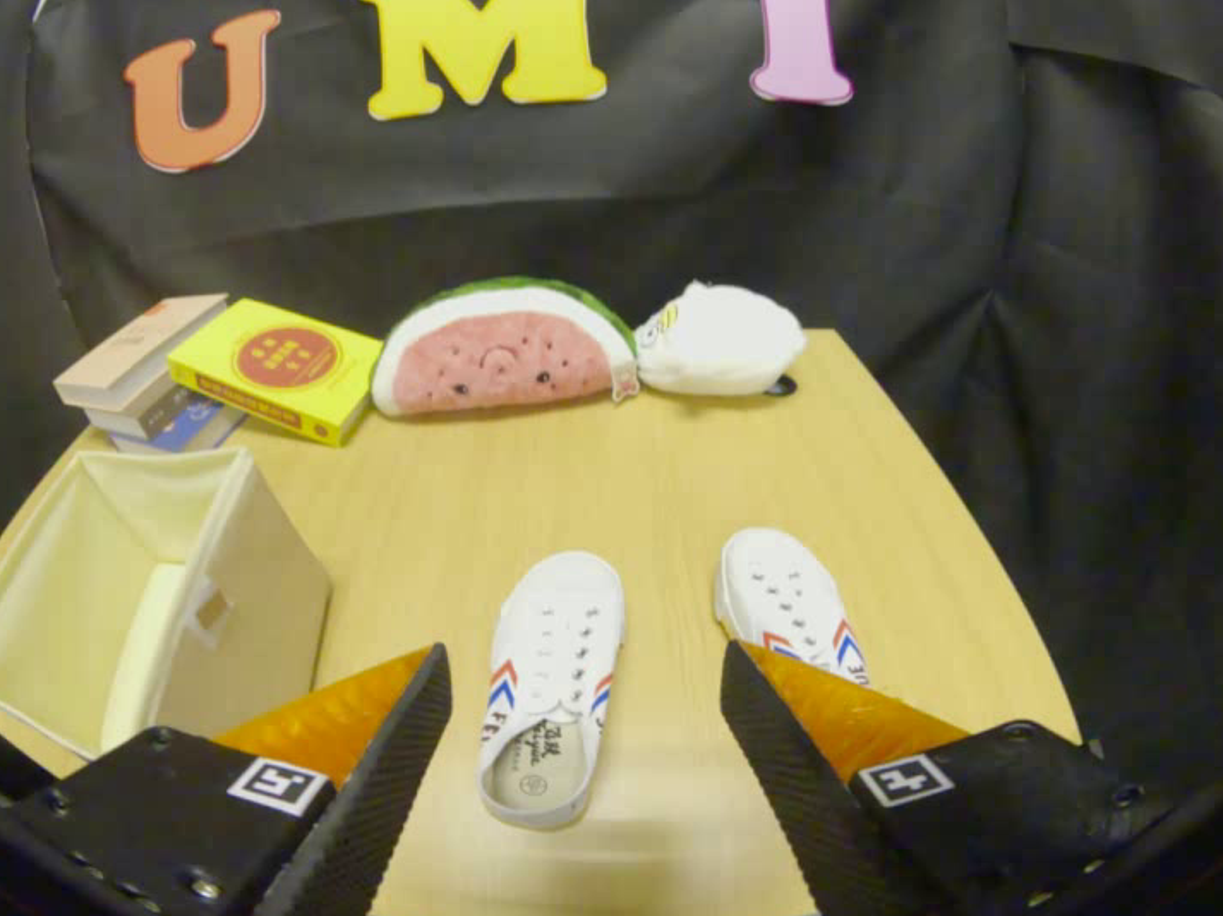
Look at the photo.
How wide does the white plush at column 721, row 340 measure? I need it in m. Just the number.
0.200
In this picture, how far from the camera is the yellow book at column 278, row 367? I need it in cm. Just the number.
59.1
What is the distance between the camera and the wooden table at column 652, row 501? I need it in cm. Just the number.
49.3
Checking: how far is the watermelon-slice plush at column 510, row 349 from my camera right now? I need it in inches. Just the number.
23.2
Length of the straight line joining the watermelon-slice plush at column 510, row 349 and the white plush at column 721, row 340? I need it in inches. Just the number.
9.0
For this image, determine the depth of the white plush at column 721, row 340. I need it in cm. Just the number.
59.5
